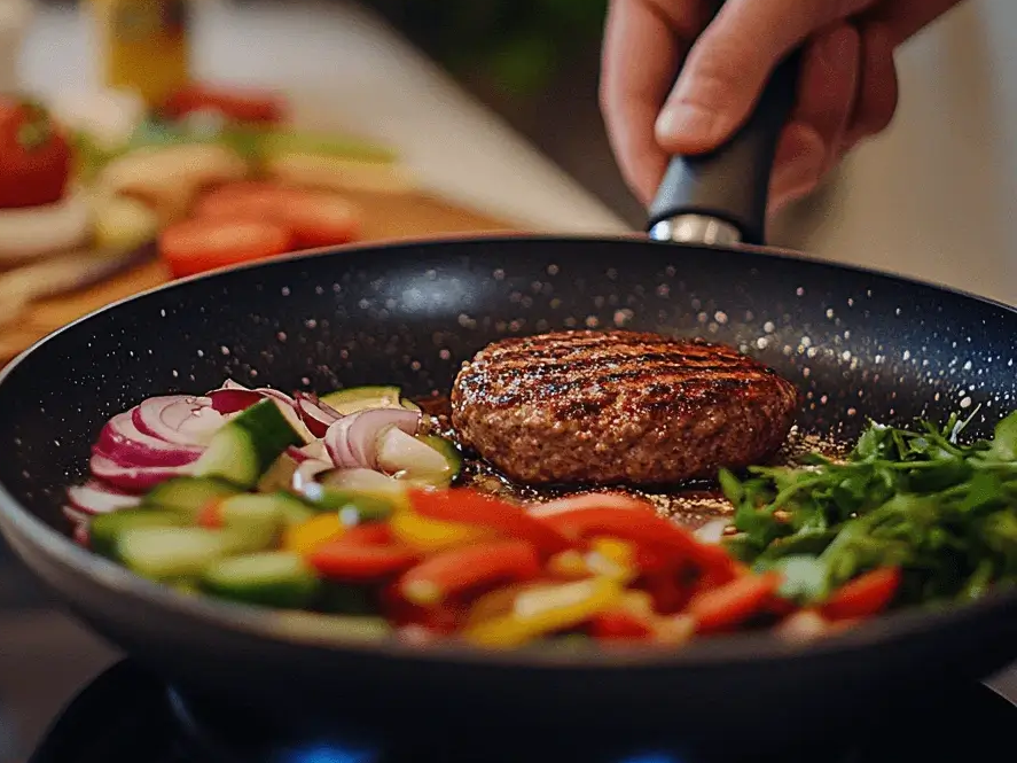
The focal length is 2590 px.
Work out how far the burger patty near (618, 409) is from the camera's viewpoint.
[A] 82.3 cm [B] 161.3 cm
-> A
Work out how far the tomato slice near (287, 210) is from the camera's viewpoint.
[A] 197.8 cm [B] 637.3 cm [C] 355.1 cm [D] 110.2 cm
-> D
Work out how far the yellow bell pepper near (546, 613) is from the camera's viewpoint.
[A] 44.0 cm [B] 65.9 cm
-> B
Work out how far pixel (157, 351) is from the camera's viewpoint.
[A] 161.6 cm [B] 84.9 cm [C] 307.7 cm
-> B
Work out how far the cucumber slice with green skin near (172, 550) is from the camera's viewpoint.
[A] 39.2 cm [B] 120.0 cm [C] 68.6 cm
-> C
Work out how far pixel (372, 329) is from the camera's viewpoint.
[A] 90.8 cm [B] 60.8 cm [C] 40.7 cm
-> A
